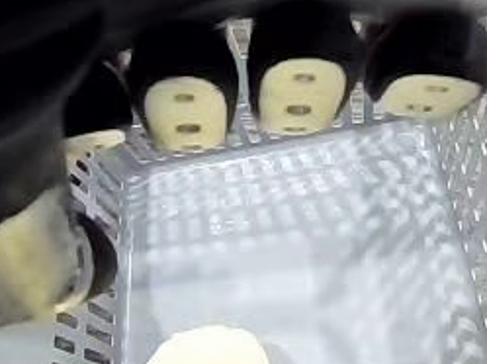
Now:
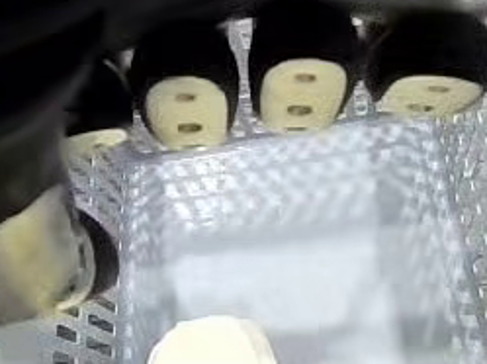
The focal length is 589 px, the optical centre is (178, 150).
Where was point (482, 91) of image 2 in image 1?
on the gripper
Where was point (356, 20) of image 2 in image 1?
on the gripper
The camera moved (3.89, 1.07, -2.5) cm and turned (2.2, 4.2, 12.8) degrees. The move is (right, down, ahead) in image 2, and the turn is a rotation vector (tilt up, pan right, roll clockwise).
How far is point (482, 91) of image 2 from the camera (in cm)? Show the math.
Same point in image 1: it moves with the camera, so can't triangulate
Depth ≈ 8.9 cm
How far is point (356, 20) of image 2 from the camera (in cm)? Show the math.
Same point in image 1: it moves with the camera, so can't triangulate
Depth ≈ 8.5 cm
